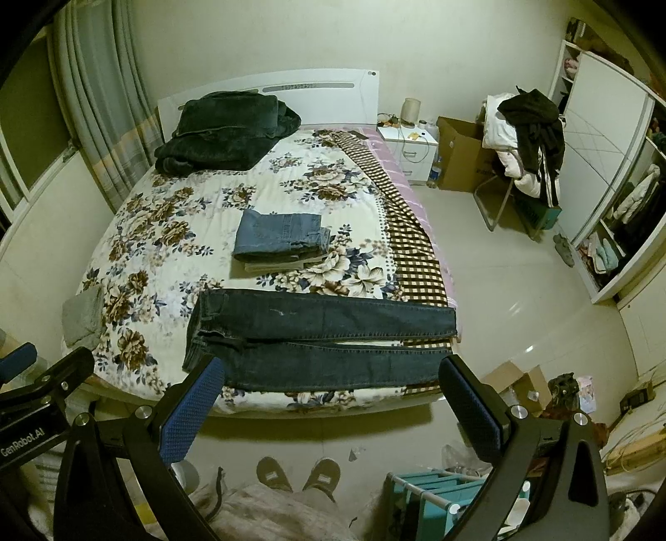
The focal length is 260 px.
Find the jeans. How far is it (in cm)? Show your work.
Pixel: (274, 342)
Opposite edges: (316, 390), (322, 295)
Apparent span = sqrt((322 - 316)^2 + (390 - 295)^2) = 95 px
Actual span: about 30.2 cm
Depth = focal length * actual span / apparent span = 260 * 30.2 / 95 = 82.7 cm
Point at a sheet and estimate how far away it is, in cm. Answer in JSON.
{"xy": [167, 245], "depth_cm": 97.6}
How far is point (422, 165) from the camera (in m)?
1.83
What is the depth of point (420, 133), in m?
1.75
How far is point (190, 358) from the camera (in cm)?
72.1
